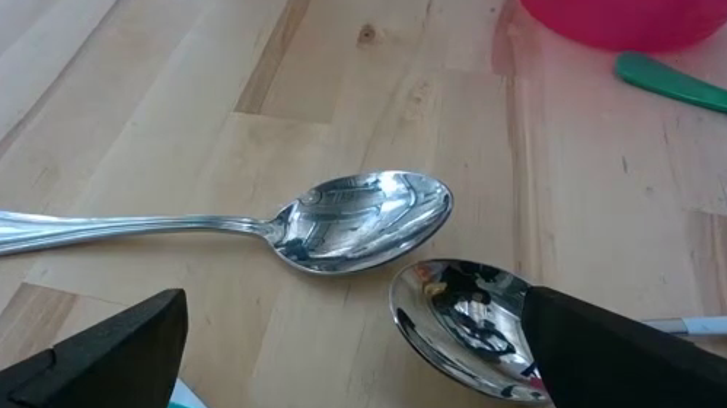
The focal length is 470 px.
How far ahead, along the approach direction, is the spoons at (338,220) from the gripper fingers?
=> About 5.0 centimeters.
